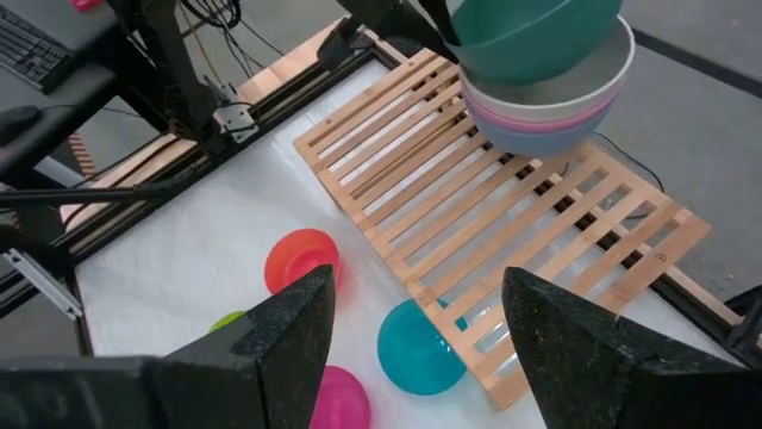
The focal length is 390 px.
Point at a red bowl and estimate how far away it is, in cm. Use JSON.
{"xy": [305, 250], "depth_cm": 61.3}
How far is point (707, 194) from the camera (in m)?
1.405
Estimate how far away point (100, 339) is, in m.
0.673
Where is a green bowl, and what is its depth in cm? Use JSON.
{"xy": [528, 37], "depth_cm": 27.9}
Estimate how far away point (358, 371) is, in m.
0.548
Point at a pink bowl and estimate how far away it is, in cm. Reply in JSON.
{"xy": [519, 125], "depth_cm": 35.7}
